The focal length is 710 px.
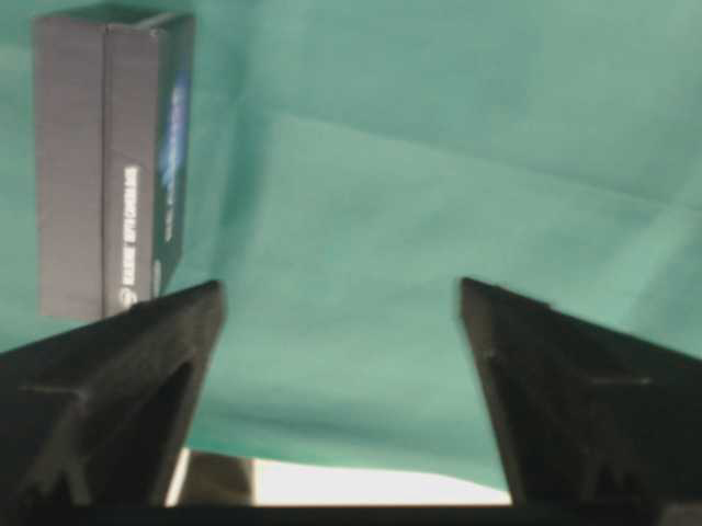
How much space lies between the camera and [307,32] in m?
0.370

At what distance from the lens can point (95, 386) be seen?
95 mm

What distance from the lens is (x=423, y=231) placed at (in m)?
0.415

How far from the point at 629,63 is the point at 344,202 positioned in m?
0.169

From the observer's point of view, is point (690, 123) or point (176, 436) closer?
point (176, 436)

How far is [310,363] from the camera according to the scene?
0.450 meters

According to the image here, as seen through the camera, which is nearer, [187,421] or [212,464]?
[187,421]

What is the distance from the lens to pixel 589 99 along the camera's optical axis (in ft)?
1.259

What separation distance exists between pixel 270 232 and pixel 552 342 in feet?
1.043

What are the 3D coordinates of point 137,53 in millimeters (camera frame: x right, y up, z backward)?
(-90, 95, -308)

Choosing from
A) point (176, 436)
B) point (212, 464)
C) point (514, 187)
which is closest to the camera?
point (176, 436)

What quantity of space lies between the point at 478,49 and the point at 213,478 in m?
0.320

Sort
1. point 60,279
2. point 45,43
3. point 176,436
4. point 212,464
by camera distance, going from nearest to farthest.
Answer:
point 176,436
point 45,43
point 60,279
point 212,464

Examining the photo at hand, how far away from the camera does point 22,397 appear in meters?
0.090

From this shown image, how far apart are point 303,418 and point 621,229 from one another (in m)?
0.229

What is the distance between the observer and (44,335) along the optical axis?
1.457 ft

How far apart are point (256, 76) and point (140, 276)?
12.3cm

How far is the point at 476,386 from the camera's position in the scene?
0.456m

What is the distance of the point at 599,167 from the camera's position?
1.309 feet

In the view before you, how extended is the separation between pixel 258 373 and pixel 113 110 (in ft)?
0.650

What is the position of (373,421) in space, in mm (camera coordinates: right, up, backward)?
(17, -97, -466)

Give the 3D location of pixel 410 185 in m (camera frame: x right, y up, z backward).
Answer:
(0.036, 0.050, -0.404)

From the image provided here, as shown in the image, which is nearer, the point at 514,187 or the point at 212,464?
the point at 514,187
